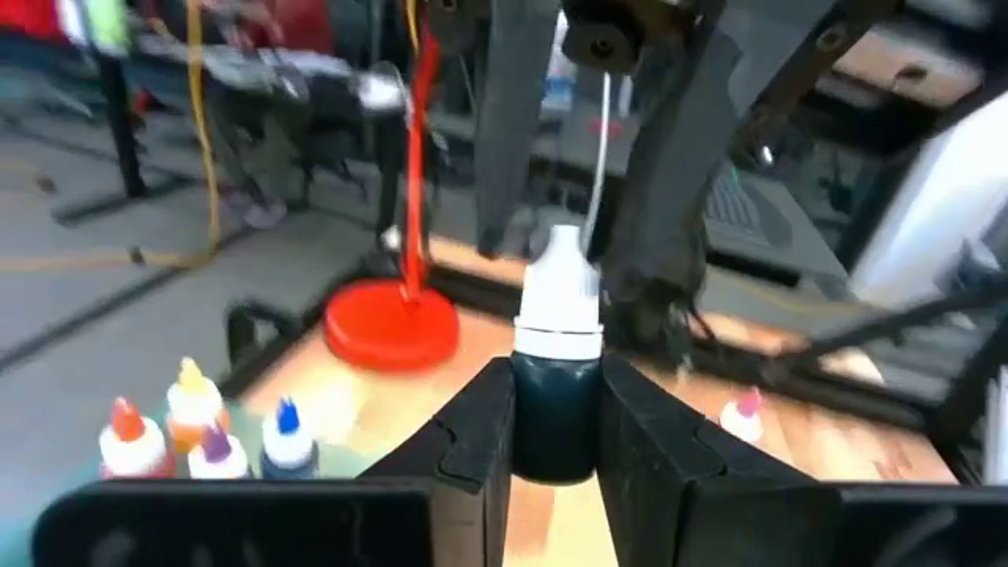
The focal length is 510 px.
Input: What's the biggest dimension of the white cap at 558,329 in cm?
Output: approximately 2.7 centimetres
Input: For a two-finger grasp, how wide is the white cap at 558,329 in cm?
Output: approximately 1.5 centimetres
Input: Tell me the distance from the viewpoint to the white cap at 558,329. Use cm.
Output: approximately 10.0 centimetres
